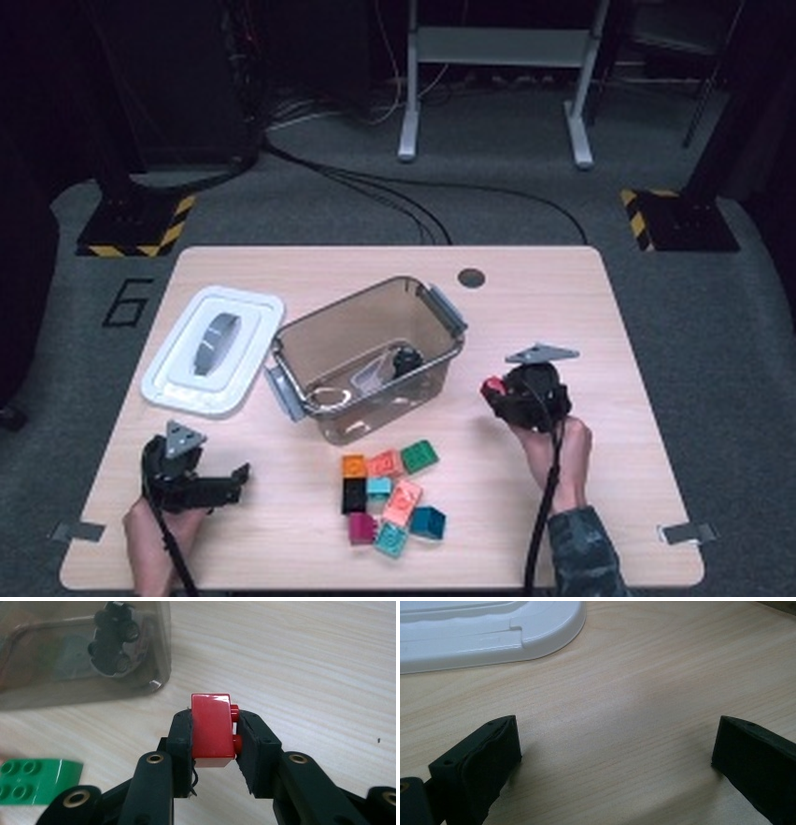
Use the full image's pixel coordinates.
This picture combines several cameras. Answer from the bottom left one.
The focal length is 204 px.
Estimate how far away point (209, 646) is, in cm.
21.8
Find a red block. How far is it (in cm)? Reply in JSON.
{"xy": [213, 729], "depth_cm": 9.7}
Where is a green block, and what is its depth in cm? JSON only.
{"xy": [35, 780], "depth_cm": 14.3}
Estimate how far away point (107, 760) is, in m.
0.165
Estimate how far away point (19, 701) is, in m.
0.196
